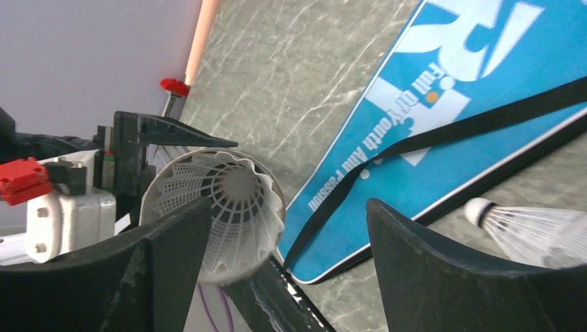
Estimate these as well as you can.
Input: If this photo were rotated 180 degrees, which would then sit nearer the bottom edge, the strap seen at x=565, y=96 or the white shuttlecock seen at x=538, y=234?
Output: the strap
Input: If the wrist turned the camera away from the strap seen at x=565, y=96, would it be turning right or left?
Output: left
